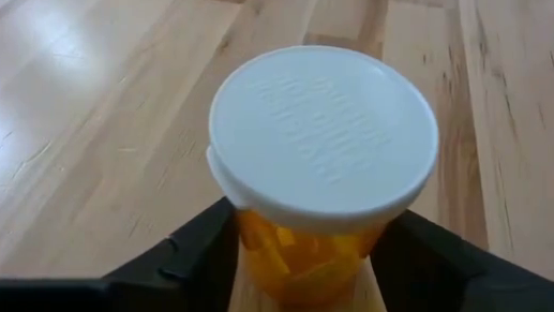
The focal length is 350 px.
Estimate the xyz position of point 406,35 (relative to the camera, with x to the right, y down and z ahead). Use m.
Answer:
(0.073, -0.068, 0.194)

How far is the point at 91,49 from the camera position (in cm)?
18.2

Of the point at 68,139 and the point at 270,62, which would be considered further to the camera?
the point at 68,139

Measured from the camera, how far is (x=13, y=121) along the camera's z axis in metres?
0.150

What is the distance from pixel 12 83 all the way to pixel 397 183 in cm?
18.6

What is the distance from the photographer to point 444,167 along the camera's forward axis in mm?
139

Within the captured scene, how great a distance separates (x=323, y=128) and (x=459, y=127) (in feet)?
0.368

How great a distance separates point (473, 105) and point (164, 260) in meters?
0.154

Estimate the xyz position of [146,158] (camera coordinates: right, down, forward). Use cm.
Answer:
(-5.3, 0.1, 14.0)

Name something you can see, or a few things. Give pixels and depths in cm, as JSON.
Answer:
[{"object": "bottle", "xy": [322, 172], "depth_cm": 6.2}]

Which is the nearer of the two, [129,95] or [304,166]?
[304,166]

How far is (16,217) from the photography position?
123 millimetres

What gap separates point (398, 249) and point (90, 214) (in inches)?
4.12

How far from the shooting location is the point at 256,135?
0.066 meters

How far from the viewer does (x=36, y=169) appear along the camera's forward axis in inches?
5.33

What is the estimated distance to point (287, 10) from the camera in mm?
209

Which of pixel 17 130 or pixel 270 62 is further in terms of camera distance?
pixel 17 130

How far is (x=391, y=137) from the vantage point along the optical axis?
2.58 inches
